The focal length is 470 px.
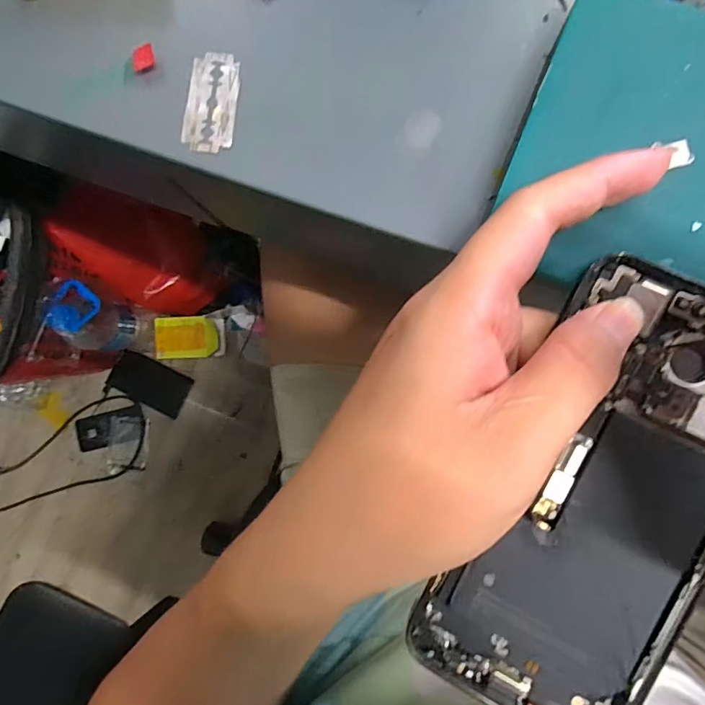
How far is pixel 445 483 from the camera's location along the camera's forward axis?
129mm

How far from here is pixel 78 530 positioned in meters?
0.937

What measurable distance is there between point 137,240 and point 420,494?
2.527ft

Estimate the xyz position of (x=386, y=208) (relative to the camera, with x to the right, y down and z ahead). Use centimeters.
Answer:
(1.4, -5.8, 18.7)

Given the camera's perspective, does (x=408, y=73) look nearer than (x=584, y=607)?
No

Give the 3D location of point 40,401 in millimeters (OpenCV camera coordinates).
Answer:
(-629, 99, 939)

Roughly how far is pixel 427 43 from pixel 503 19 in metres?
0.032

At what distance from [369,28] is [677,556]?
23.0 centimetres

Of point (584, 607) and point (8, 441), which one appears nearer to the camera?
point (584, 607)

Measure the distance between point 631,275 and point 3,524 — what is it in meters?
1.202

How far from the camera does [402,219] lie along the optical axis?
0.187m

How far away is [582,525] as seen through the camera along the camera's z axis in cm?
16.0

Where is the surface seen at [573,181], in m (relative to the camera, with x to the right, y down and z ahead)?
(0.070, -0.054, 0.148)

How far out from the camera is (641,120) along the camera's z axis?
0.169m

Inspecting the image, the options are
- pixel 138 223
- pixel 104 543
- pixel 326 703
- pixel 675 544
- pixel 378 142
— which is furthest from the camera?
pixel 104 543

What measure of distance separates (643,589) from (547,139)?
0.160m

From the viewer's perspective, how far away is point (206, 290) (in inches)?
34.47

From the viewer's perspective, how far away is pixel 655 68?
6.58 inches

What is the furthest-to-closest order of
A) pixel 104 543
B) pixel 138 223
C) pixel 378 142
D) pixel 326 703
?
pixel 104 543 → pixel 138 223 → pixel 326 703 → pixel 378 142

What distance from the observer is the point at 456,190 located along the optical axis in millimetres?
186

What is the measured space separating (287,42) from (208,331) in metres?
0.701

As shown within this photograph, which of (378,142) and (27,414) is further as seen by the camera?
(27,414)

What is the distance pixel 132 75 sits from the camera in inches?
7.84
